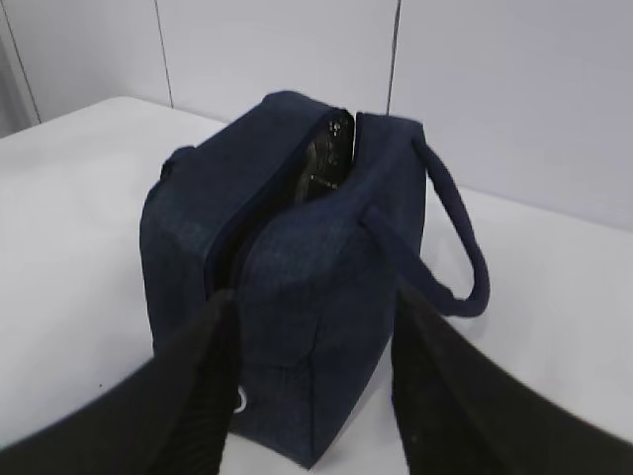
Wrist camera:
farther object (the surface at (54, 111) | the surface at (44, 267)): The surface at (54, 111).
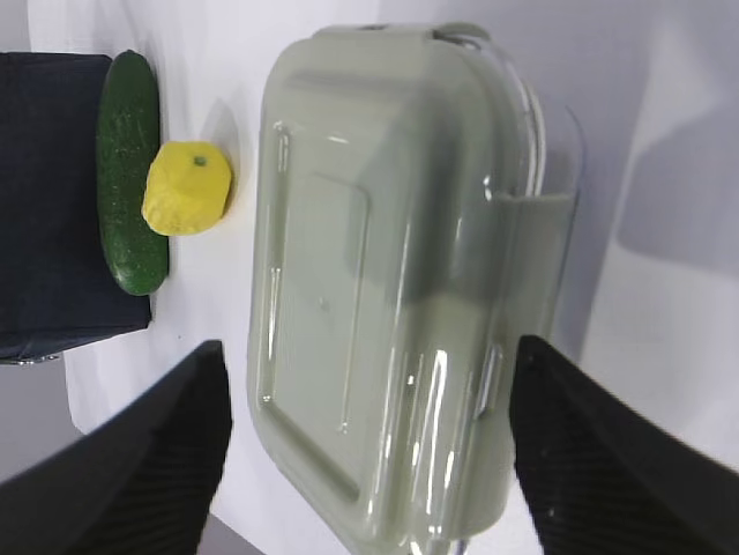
farther object (the surface at (238, 479) | the surface at (673, 167)): The surface at (238, 479).
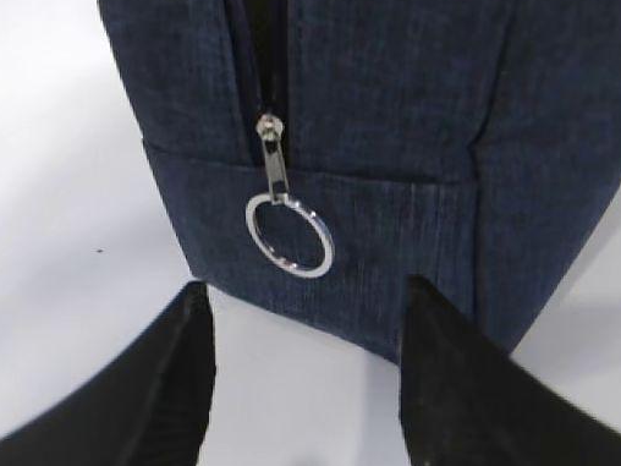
farther object (the surface at (204, 27) | the surface at (312, 285)): The surface at (312, 285).
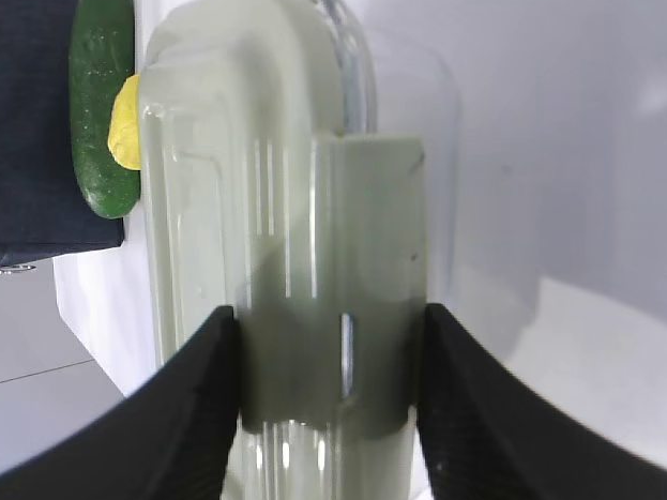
farther object (the surface at (176, 365) | the surface at (456, 42)): The surface at (456, 42).
